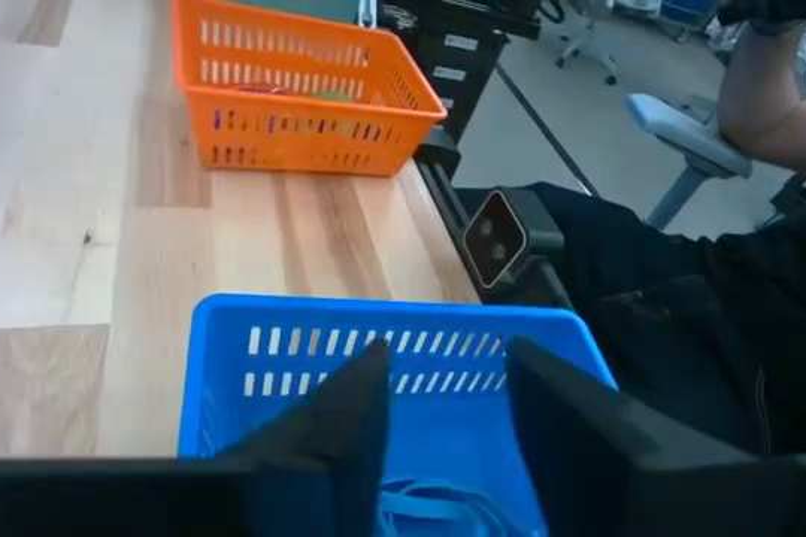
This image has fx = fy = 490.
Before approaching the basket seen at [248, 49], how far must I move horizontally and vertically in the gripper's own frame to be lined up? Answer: left by 12.1 cm, up by 8.7 cm
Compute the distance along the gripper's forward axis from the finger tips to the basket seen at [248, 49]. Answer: 26.4 cm
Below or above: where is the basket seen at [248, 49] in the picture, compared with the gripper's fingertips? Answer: above
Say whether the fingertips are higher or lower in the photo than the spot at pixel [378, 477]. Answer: higher
